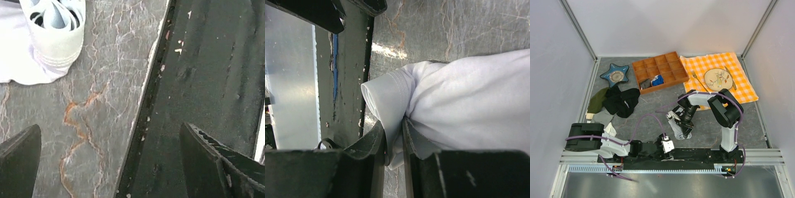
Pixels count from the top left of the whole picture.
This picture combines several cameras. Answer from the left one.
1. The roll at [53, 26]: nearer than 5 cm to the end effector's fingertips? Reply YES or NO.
NO.
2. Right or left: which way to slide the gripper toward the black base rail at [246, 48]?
From what I can see, right.
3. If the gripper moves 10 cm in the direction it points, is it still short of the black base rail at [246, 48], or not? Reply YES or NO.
NO.
